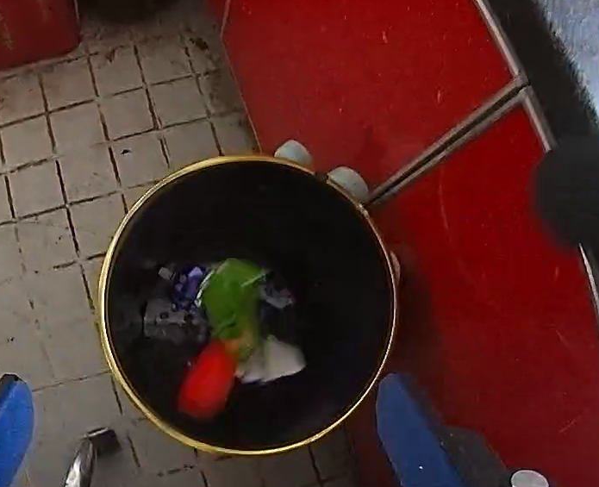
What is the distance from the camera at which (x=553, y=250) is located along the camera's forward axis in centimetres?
28.4

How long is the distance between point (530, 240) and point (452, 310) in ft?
0.410

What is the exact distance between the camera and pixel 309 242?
1.717ft

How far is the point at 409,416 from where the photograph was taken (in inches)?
3.85

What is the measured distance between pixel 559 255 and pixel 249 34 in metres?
0.551

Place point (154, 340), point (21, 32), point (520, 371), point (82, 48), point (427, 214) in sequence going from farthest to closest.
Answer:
point (82, 48) > point (21, 32) > point (154, 340) > point (427, 214) > point (520, 371)

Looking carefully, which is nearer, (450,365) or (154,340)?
(450,365)

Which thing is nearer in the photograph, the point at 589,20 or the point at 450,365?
the point at 589,20

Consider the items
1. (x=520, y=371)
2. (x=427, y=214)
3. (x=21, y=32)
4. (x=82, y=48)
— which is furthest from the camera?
(x=82, y=48)

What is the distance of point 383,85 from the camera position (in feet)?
1.369

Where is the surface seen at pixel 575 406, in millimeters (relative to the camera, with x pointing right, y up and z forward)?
(176, -98, 287)

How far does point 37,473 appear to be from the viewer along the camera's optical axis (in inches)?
28.94

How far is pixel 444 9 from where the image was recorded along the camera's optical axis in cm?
31.0

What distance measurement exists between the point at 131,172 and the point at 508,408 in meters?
0.727

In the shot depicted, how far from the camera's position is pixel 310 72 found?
1.794 feet

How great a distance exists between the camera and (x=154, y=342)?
57.0cm

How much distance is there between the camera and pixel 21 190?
0.826m

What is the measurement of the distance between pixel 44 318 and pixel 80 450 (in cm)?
23.0

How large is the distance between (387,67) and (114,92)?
65.9cm

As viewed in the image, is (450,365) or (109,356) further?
(450,365)

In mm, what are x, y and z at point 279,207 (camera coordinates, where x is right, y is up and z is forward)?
(-18, 34, 494)

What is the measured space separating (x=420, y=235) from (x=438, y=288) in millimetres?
46

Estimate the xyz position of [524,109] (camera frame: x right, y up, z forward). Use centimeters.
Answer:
(12.9, 7.4, 27.4)
